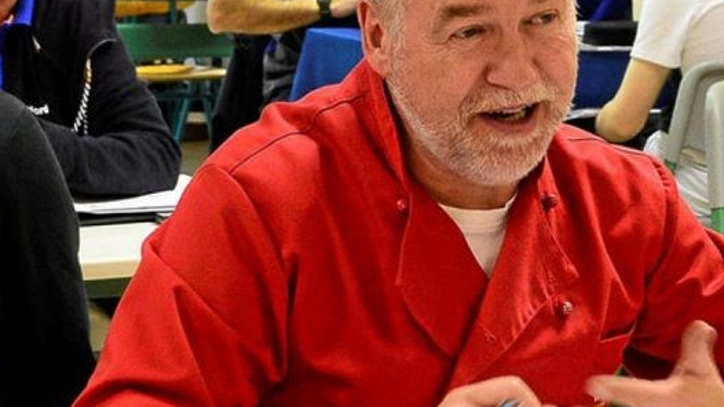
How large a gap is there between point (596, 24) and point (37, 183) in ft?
10.5

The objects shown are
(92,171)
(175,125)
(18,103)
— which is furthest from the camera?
(175,125)

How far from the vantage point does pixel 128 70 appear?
344 centimetres

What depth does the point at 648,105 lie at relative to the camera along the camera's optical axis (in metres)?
4.42

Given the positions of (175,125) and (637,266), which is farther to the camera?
(175,125)

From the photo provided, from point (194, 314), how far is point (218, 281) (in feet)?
0.15

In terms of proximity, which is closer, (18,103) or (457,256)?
(457,256)

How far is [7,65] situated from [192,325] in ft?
5.80

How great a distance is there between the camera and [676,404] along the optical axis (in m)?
1.69

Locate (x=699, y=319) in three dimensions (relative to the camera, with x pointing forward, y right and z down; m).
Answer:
(1.97, 0.39, 0.13)

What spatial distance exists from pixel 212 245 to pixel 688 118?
2.51 metres

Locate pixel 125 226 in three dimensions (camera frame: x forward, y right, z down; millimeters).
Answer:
(3013, -408, 39)

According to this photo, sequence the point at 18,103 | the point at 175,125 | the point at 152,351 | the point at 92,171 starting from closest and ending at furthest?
the point at 152,351 → the point at 18,103 → the point at 92,171 → the point at 175,125

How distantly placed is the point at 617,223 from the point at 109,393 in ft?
2.01

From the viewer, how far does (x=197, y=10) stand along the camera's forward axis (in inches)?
320

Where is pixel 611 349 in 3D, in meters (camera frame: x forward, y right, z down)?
(1.92, 0.28, 0.16)

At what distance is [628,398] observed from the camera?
5.37ft

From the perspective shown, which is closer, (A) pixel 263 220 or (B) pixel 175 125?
(A) pixel 263 220

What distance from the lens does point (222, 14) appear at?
5182 millimetres

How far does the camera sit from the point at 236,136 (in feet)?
6.14

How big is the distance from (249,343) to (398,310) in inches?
6.5

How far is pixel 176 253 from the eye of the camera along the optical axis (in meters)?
1.75

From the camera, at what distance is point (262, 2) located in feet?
16.8
